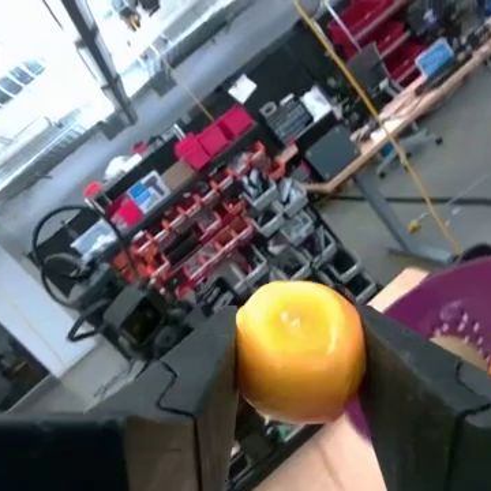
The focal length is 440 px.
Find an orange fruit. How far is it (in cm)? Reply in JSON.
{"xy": [299, 325], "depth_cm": 8.8}
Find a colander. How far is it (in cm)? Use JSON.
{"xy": [479, 302], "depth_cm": 30.2}
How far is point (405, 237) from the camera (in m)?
2.65
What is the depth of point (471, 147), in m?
3.53
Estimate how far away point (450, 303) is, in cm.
31.6
